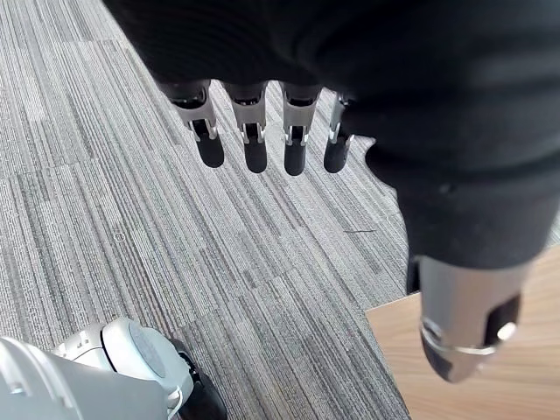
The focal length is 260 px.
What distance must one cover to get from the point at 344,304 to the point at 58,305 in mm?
595

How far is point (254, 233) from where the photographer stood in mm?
680

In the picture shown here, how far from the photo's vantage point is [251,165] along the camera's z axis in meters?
0.191

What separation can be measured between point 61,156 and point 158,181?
21.9 cm

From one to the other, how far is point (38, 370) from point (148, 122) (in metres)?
0.757

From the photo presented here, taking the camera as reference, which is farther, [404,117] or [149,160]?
[149,160]

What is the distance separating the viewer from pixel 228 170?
749 mm

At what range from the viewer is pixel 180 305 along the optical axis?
549mm

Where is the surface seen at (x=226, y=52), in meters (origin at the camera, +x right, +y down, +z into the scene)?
(-0.014, -0.038, 0.060)

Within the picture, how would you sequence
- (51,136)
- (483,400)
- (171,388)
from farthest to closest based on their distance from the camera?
1. (51,136)
2. (483,400)
3. (171,388)

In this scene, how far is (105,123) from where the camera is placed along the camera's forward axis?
2.290 feet

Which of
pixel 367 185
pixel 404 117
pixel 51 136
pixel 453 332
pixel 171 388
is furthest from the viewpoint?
pixel 367 185

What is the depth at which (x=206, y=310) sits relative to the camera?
1.838ft

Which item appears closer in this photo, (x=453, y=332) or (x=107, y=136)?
(x=453, y=332)

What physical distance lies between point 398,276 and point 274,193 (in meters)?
0.426

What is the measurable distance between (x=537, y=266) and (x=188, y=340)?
0.566 meters

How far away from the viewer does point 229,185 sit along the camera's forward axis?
0.727 m

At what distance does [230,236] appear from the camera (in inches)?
25.82

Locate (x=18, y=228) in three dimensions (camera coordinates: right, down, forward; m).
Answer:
(-0.537, 0.021, 0.525)

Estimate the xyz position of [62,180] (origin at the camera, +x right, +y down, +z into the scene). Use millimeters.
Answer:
(-506, -85, 596)

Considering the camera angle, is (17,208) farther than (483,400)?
Yes

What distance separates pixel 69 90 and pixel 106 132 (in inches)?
6.87

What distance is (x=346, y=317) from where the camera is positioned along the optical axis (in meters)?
0.648
